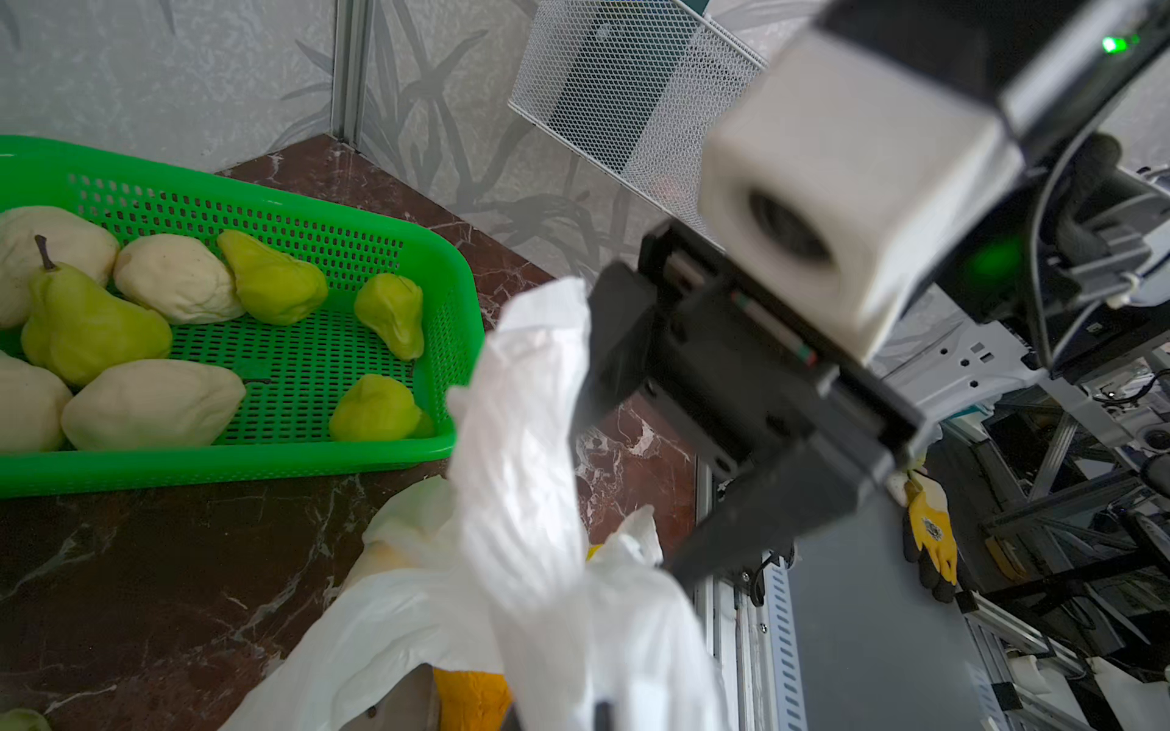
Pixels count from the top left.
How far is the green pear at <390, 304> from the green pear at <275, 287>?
A string stretched from the green pear at <390, 304> to the green pear at <275, 287> would measure 9.5 cm.
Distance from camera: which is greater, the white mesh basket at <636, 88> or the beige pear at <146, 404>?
When the white mesh basket at <636, 88> and the beige pear at <146, 404> are compared by camera distance, the farther is the white mesh basket.
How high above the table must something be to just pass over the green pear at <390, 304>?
Measured up from the table, the highest point of the green pear at <390, 304> is at 7.1 cm.
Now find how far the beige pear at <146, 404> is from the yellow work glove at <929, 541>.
As the crow flies, the yellow work glove at <929, 541> to the beige pear at <146, 404> is 101.4 cm.
